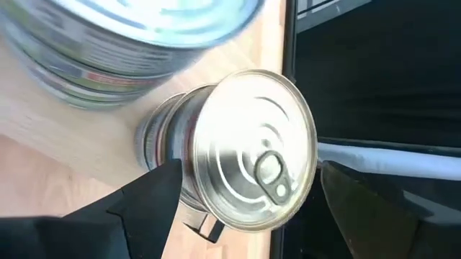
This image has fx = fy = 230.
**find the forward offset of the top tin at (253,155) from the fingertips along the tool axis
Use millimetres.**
12

